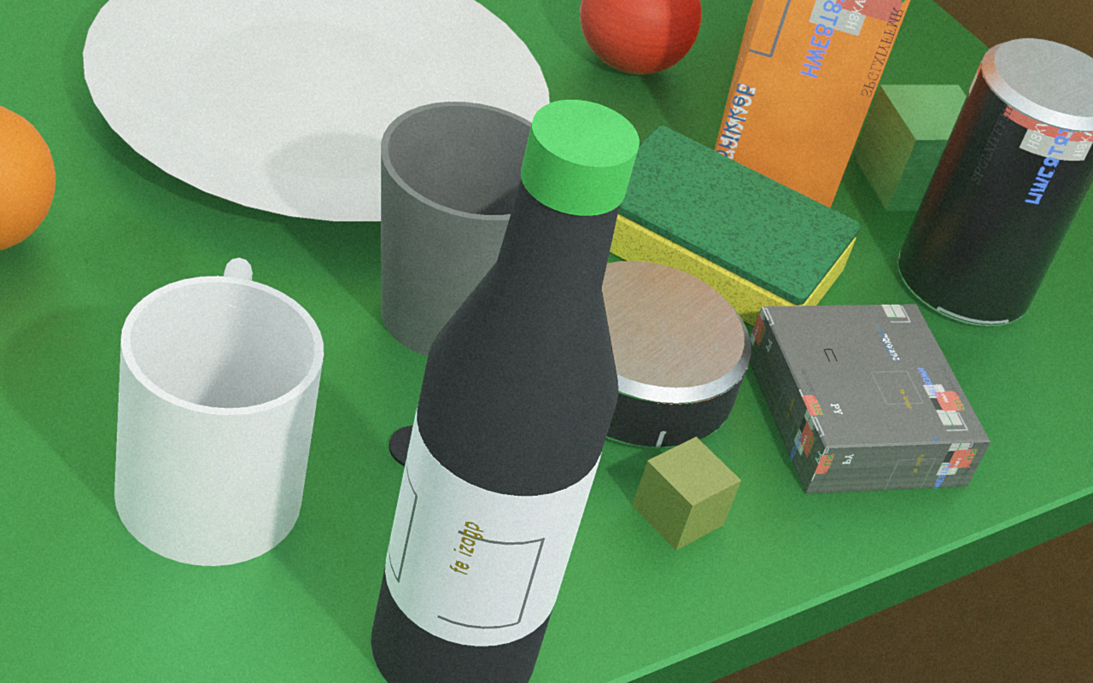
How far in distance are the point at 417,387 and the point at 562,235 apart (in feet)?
0.827

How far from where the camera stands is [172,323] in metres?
0.643

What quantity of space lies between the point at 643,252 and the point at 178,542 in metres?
0.270

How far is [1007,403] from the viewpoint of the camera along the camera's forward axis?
79.7 cm

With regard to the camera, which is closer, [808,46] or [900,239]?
[808,46]

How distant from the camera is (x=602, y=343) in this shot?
1.730 feet

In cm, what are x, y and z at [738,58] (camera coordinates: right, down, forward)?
(10.3, -15.2, 95.2)

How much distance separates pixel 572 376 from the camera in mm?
521

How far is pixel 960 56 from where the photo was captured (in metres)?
1.010

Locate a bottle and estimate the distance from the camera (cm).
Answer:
[511, 422], 52.3 cm

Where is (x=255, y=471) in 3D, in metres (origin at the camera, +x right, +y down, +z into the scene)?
(-0.101, 0.045, 0.617)

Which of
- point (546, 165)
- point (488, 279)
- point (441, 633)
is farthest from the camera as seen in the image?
point (441, 633)

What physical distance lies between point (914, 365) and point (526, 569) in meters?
0.258

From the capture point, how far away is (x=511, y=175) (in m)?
0.747

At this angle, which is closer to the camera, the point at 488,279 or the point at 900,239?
the point at 488,279

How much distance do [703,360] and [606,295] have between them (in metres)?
0.051

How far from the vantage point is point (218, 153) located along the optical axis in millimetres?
806

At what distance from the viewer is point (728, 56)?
0.963m
